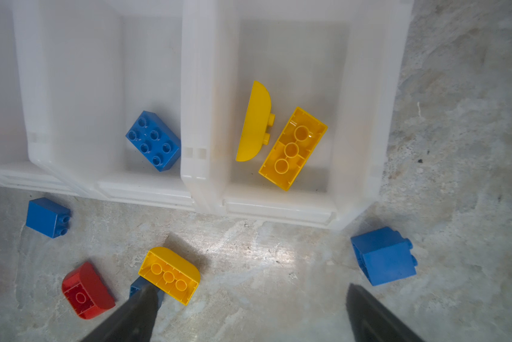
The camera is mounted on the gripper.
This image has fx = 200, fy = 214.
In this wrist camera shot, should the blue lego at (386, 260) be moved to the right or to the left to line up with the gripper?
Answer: left
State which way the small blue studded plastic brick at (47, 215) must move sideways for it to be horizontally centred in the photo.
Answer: right
